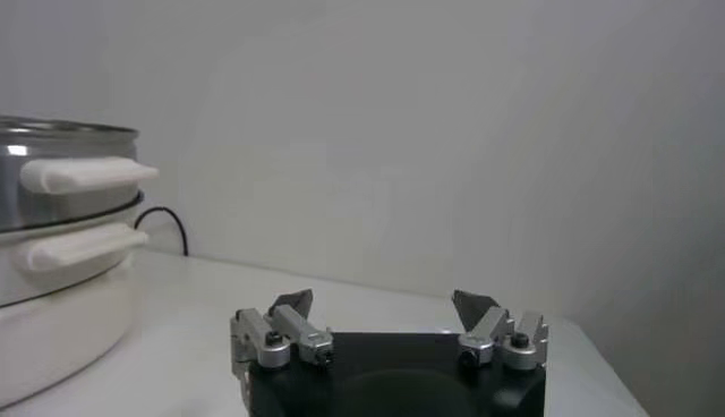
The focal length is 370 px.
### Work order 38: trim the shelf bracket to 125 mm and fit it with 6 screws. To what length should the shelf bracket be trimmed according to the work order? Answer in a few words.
125 mm

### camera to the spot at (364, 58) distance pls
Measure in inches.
approximately 21.4 inches

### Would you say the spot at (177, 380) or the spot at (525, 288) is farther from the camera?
the spot at (525, 288)

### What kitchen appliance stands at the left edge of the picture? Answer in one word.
Steamer

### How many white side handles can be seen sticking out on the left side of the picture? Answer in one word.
Two

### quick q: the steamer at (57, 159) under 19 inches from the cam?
yes

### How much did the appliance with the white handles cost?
The photo doesn't show its price, so I can't tell.

